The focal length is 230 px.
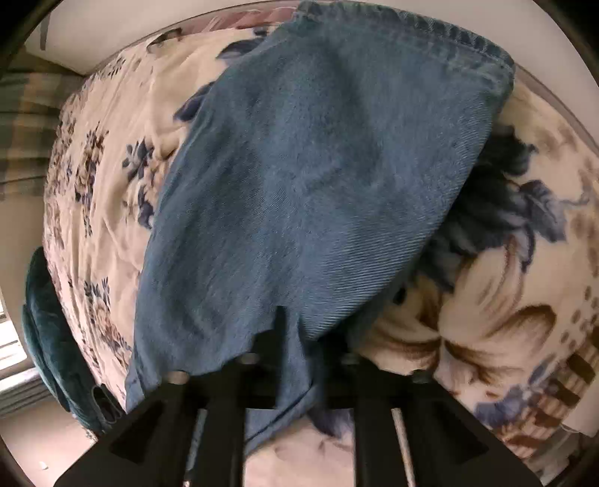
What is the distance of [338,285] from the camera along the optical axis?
0.09 metres

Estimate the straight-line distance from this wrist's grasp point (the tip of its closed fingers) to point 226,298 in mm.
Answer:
43

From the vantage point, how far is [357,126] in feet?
0.28

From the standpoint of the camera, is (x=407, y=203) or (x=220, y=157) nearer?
(x=407, y=203)

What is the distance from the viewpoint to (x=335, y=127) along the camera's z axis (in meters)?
0.09

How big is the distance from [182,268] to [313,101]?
10.8 cm

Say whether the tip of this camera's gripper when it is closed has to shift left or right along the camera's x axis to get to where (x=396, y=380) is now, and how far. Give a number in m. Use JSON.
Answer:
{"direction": "right", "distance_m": 0.032}

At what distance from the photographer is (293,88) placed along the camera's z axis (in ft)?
0.30

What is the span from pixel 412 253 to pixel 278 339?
0.06 metres

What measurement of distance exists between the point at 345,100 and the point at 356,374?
0.363 ft

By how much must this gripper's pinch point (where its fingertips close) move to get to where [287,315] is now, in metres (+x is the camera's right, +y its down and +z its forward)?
(-0.005, -0.010, -0.032)

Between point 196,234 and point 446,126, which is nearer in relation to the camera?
point 446,126

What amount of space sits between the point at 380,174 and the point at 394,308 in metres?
0.06

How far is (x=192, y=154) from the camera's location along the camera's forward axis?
0.12m

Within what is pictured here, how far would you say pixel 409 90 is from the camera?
0.244 ft

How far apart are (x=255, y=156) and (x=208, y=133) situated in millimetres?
36

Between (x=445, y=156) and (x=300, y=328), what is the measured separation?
3.67 inches

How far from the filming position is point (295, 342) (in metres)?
0.09

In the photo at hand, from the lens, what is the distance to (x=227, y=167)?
10.9 centimetres

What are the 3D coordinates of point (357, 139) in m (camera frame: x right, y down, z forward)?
(0.025, -0.047, 0.086)

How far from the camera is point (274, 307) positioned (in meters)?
0.10

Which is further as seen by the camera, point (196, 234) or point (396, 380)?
point (196, 234)

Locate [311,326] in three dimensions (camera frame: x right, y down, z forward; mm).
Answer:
(6, 30, 91)

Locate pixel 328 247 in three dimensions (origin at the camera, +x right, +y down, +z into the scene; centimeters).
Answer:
(1.2, -0.2, 8.8)
